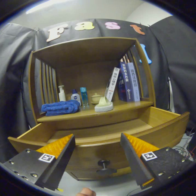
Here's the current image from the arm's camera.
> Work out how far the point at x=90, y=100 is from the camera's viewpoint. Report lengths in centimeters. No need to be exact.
approx. 67 centimeters
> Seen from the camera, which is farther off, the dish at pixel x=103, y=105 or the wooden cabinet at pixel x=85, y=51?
the wooden cabinet
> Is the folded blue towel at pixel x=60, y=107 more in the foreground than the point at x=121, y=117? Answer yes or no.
yes
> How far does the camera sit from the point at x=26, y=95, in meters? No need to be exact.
approx. 0.62 meters
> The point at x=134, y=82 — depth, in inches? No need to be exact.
approx. 18 inches
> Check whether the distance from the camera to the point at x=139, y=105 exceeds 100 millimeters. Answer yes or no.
yes
